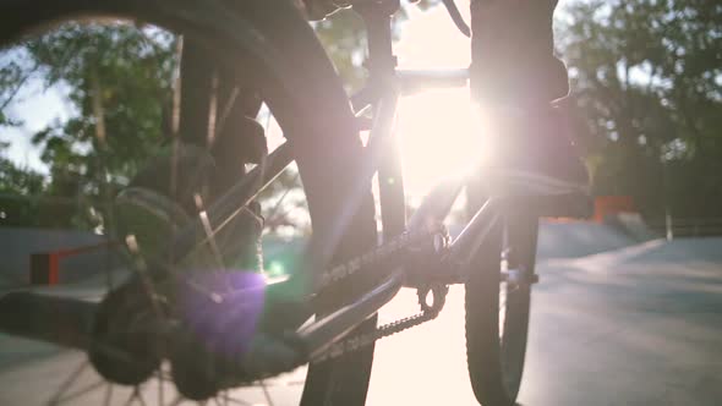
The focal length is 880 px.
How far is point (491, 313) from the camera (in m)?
1.145
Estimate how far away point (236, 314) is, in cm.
73.6
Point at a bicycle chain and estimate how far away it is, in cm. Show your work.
Location: (388, 327)
Endpoints: (323, 361), (432, 229)
Span in pixels = sqrt((432 - 323)^2 + (361 - 229)^2) = 171 px
Physical span: about 17.1 cm
Depth = focal length * physical span / span in pixels = 880 * 17.1 / 171 = 88.0 cm
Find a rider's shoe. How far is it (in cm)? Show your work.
Location: (534, 159)
Endpoints: (482, 108), (590, 213)
Span in pixels = sqrt((590 - 482)^2 + (213 - 108)^2) = 151 px
Physical span: about 18.9 cm
Depth = focal length * physical span / span in pixels = 880 * 18.9 / 151 = 110.1 cm
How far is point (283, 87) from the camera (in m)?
0.810
